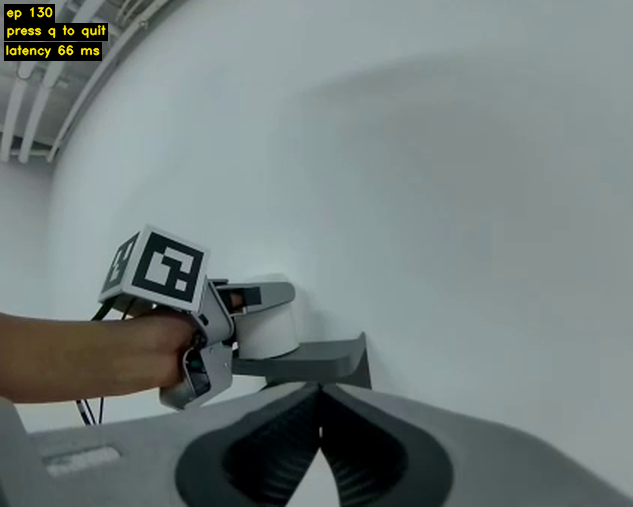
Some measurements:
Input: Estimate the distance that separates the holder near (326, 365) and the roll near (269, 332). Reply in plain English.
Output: About 7.5 centimetres.
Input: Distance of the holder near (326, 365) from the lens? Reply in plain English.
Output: Looks like 22.0 centimetres.
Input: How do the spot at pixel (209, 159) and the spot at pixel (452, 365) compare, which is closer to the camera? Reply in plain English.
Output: Looks like the spot at pixel (452, 365).
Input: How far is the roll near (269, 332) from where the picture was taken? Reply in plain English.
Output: 24.7 centimetres or so.
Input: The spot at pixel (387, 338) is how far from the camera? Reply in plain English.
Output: About 26.5 centimetres from the camera.
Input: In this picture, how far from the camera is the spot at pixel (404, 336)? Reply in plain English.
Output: Maybe 25.8 centimetres.
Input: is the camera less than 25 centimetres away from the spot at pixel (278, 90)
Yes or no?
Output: No
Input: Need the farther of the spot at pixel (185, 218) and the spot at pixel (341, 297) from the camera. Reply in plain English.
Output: The spot at pixel (185, 218) is farther.
